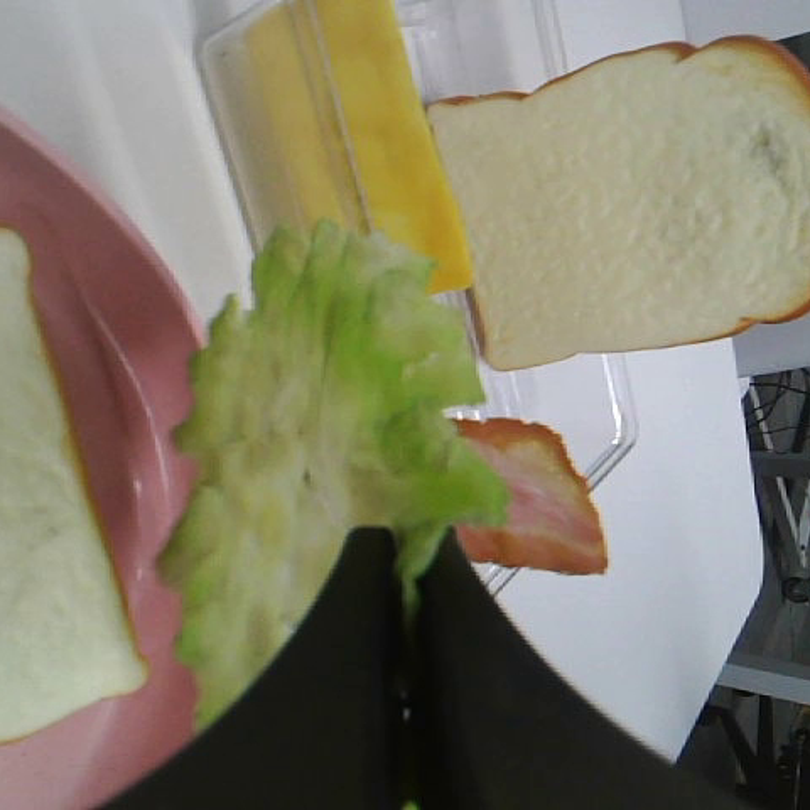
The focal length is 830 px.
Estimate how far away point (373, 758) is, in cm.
6.6
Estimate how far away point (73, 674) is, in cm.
17.9
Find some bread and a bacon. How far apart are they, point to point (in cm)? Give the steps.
Bread: at (655, 201), depth ≈ 28.4 cm
Bacon: at (554, 532), depth ≈ 21.1 cm
Difference across the image ≈ 10.9 cm
Depth difference = 28.4 - 21.1 = 7.3 cm
Straight-line distance = sqrt(difference across the image^2 + depth difference^2) = sqrt(10.9^2 + 7.3^2) = 13.1 cm
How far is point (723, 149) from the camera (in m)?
0.270
